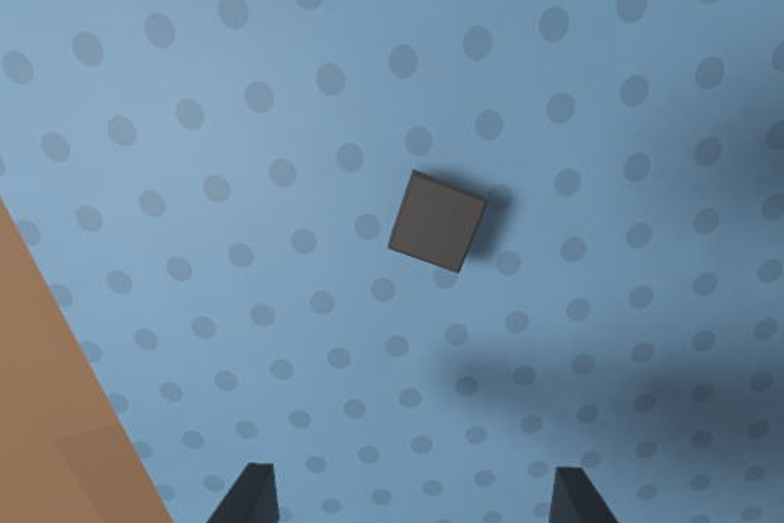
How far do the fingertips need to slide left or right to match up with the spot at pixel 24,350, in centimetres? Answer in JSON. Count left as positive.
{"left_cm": 16}
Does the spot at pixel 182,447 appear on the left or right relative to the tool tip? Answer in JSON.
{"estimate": "left"}
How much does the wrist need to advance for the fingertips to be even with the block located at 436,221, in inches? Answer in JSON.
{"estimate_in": 2}
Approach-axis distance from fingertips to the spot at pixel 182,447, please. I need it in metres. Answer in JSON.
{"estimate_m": 0.08}
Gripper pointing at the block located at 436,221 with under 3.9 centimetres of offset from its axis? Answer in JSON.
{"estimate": false}
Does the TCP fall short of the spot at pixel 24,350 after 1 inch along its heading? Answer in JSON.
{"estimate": true}
